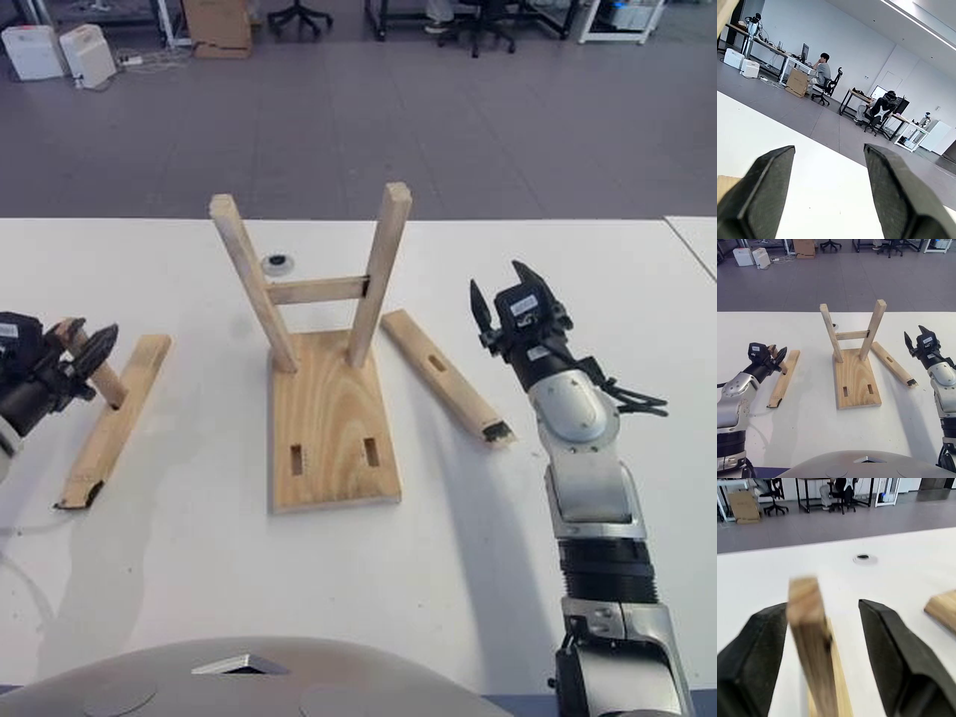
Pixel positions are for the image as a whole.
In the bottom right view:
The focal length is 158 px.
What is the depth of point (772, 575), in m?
0.367
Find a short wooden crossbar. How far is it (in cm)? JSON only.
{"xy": [809, 623], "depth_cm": 6.4}
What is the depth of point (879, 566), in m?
0.388
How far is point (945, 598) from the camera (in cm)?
24.5
